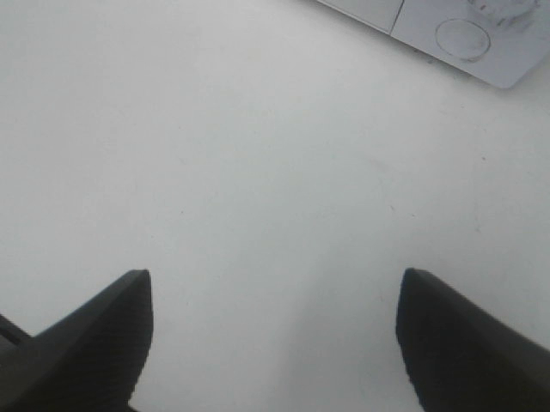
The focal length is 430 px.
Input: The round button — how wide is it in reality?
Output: 3.6 centimetres
